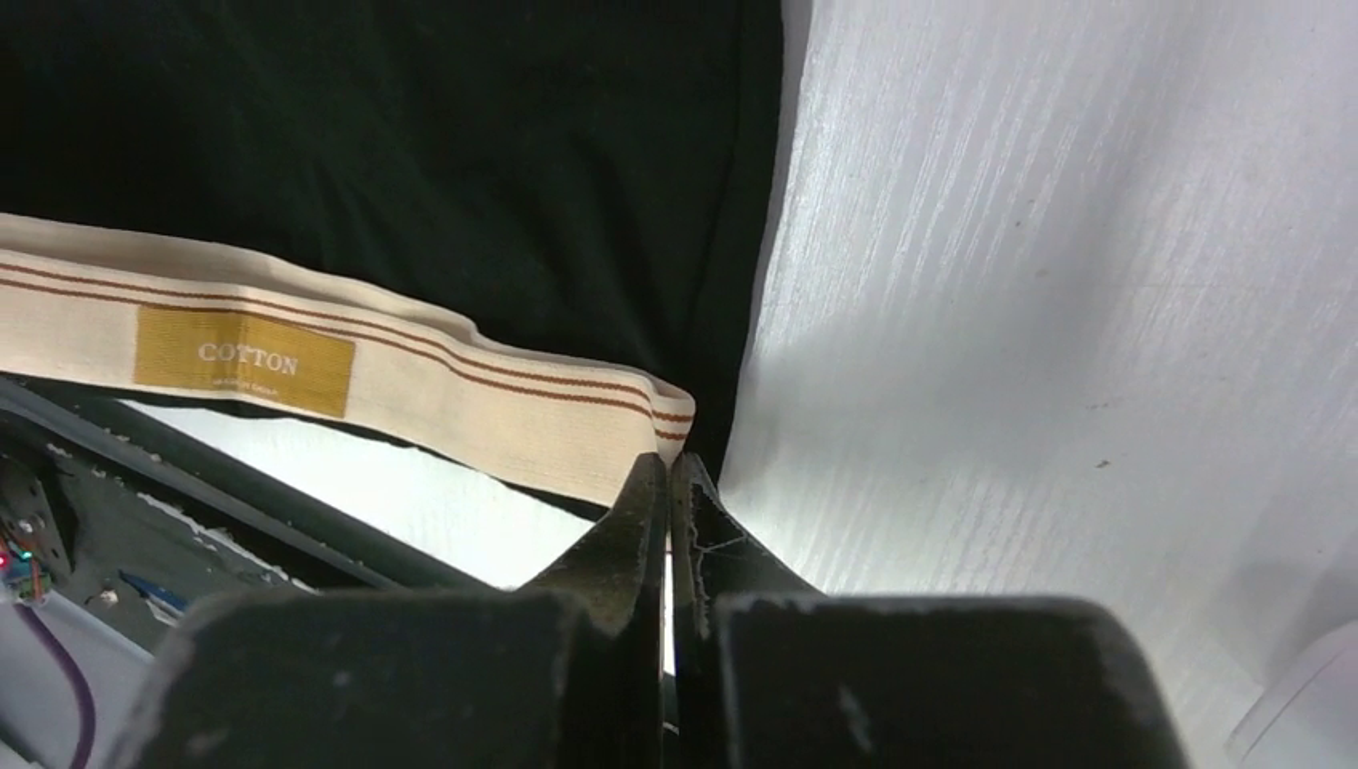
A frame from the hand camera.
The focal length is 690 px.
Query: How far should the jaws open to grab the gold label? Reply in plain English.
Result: Best guess: 2.2 centimeters.
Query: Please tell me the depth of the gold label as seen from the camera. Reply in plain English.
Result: 18.9 centimeters, roughly.
